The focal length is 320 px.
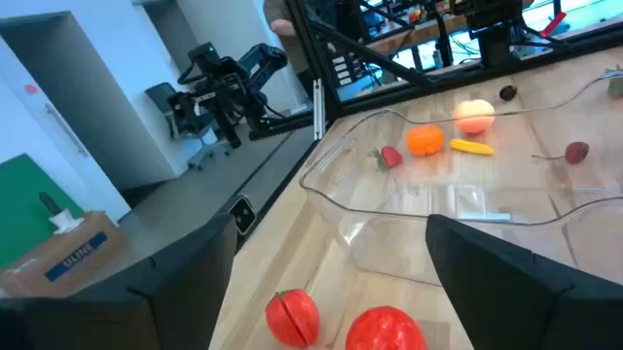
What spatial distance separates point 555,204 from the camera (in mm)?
293

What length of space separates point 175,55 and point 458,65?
3542 mm

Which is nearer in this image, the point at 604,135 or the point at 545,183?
the point at 545,183

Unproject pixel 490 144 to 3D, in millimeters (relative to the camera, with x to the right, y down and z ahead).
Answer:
(242, -40, 422)

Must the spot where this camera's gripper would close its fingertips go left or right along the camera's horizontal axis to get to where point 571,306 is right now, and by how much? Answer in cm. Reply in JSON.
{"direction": "right", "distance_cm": 3.7}

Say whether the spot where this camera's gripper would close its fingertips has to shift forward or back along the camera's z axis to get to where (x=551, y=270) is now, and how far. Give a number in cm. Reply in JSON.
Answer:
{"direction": "back", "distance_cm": 4.2}

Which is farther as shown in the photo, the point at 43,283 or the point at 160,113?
the point at 160,113

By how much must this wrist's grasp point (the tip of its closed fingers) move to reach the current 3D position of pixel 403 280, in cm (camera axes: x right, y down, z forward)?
(7.5, 7.9, 17.9)

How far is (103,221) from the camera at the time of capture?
2.389 meters

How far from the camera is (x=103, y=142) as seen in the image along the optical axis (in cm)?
320.8

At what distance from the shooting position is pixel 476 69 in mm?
665

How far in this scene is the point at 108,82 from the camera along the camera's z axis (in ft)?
9.524

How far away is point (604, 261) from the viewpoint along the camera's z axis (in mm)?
231

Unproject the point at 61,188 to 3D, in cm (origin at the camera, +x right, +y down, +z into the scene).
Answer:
(-194.9, 11.3, 246.5)

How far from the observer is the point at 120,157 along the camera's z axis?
128.71 inches

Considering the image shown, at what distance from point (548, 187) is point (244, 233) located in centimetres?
36.7

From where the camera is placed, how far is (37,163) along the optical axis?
2353mm

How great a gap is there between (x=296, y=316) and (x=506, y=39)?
0.629 m

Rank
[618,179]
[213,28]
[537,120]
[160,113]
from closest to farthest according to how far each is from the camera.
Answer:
[618,179] → [537,120] → [160,113] → [213,28]

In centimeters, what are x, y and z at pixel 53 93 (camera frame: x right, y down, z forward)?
(-248.4, -77.6, 303.3)

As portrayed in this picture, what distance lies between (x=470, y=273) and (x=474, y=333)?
0.053 feet

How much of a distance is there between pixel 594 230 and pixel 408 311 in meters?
0.164

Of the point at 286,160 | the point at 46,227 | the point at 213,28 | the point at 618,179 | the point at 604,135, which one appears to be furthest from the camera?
the point at 213,28

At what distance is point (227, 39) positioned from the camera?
3.457 m

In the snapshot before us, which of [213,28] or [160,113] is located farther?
[213,28]

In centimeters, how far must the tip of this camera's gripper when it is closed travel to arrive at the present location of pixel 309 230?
31.3

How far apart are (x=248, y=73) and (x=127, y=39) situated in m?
2.970
